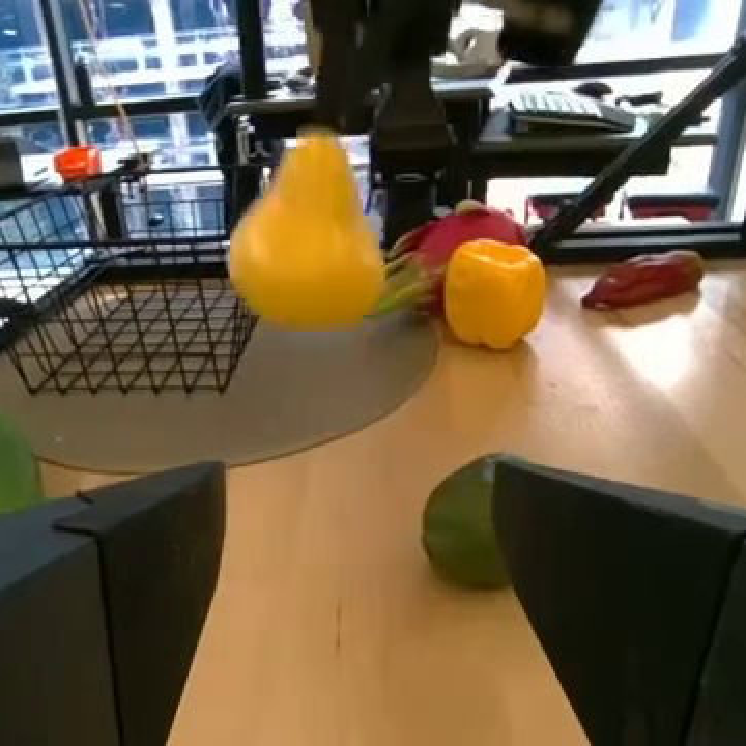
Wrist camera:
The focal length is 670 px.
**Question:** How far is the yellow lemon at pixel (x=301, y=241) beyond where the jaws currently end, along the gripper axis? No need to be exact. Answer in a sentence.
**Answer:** Along the tool axis, the yellow lemon at pixel (x=301, y=241) sits beyond the tool tip by 22cm.

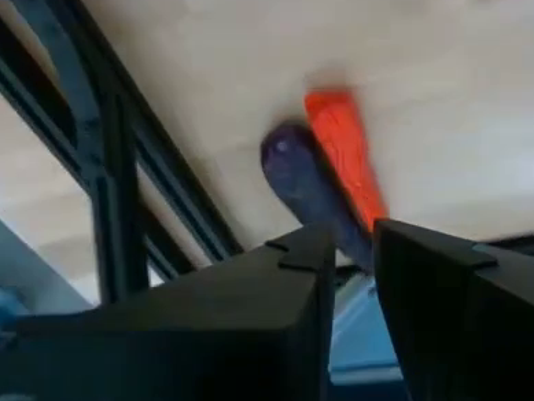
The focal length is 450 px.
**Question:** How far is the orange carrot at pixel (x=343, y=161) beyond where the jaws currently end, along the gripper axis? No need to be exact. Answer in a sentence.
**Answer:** Along the tool axis, the orange carrot at pixel (x=343, y=161) sits beyond the tool tip by 17cm.

